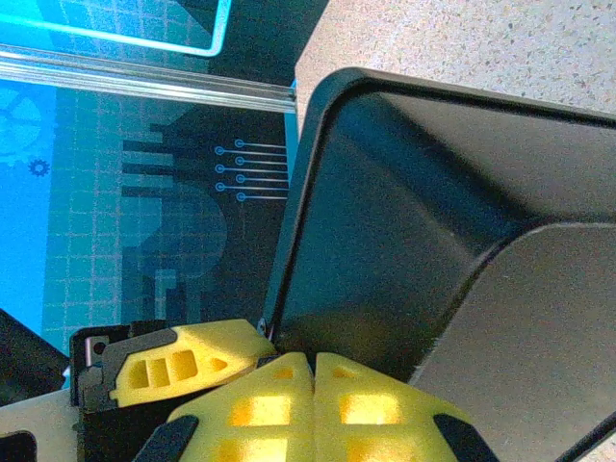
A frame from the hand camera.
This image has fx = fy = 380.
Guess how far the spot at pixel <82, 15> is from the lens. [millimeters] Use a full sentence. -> From the viewpoint of this photo, the spot at pixel <82, 15> is 561 millimeters away.
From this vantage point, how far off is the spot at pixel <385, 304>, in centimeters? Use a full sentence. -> From the viewpoint of this photo, the spot at pixel <385, 304> is 9.7 centimeters away.
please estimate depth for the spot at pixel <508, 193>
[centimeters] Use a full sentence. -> From the viewpoint of this photo, the spot at pixel <508, 193> is 7.8 centimeters away.
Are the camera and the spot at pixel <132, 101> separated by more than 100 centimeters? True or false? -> False
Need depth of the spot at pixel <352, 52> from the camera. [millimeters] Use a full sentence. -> In camera coordinates, the spot at pixel <352, 52> has a depth of 484 millimeters.
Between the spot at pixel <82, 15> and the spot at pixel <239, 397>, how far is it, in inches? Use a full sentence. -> The segment joining the spot at pixel <239, 397> and the spot at pixel <82, 15> has a length of 27.2 inches.
